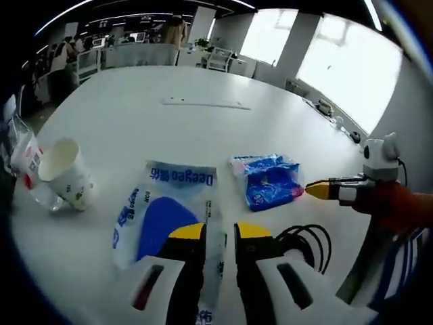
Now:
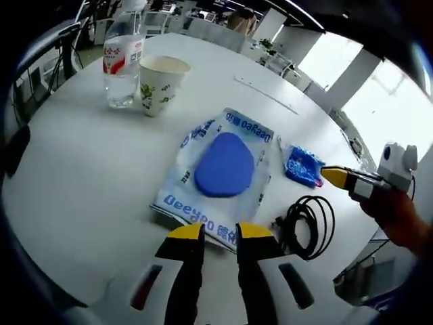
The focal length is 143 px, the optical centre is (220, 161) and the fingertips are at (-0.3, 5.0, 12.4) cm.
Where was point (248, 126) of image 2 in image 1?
[180, 176]
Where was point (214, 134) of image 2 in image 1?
[144, 207]
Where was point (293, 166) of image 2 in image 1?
[257, 193]
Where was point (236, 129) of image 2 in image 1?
[167, 187]
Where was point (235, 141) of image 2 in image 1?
[169, 207]
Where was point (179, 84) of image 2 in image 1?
[79, 176]
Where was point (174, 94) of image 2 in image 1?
[83, 185]
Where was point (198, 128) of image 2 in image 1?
[124, 211]
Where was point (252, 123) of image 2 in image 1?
[183, 170]
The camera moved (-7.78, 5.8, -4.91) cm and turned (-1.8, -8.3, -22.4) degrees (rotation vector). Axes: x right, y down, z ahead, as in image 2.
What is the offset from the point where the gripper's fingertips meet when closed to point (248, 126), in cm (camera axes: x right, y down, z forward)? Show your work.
Match in image 1: (180, 176)
Lens distortion: small
Without the rotation = (180, 176) rotated by (1.8, 8.3, 22.4) degrees = (199, 159)
Disparity in x = 199 − 248 = -49 px
Pixels from centre = 199 − 220 = -21 px
Depth = (focal length × move right − pixels from centre × move ahead) / disparity = (143 × (-7.78) − (-21) × (-4.91)) / (-49) = (-1112.54 − 103.11) / (-49) = -1215.65 / (-49) = 24.8 cm
Right of the camera ≈ 5.0 cm
Down from the camera ≈ -6.2 cm
Offset = (right, down, depth) − fingertips = (5.0, -6.2, 24.8) − (-0.3, 5.0, 12.4) = (5.3, -11.2, 12.4) cm
Would the fingertips close on that exact spot? no
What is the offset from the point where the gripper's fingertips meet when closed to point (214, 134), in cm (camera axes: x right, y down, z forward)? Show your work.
Match in image 1: (144, 207)
Lens distortion: too large to triangulate
Depth by eye ≈ 21.4 cm
Right of the camera = (x − centre x) × depth / focal length = (214 − 220) × 21.4 / 143 = -0.9 cm
Down from the camera = (y − centre y) × depth / focal length = (134 − 161) × 21.4 / 143 = -4.0 cm
Offset = (right, down, depth) − fingertips = (-0.9, -4.0, 21.4) − (-0.3, 5.0, 12.4) = (-0.6, -9.0, 9.0) cm
Would the fingertips close on that exact spot? no
